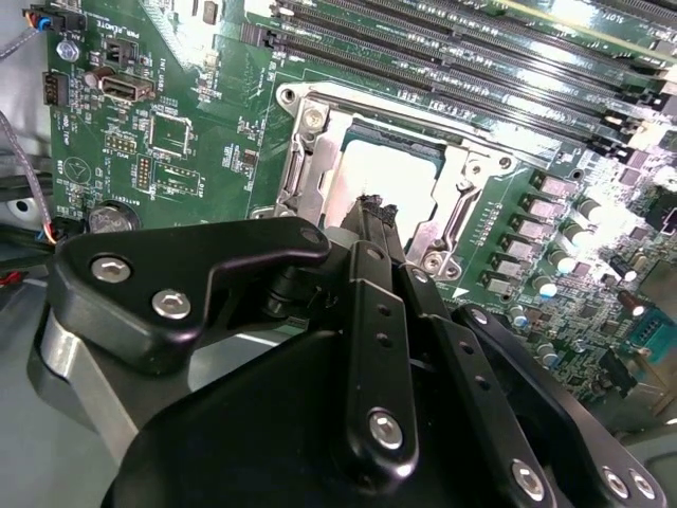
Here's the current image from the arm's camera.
1. What depth would a depth sensor at the camera report for the surface at (445, 334)?
0.095 m.
2. camera to the surface at (193, 283) distance pls
0.079 m.
3. Between the surface at (234, 159) and the surface at (143, 249), which is at greater depth?
The surface at (234, 159).
4. what's the real distance the surface at (47, 89) to the surface at (234, 159)
0.078 m.
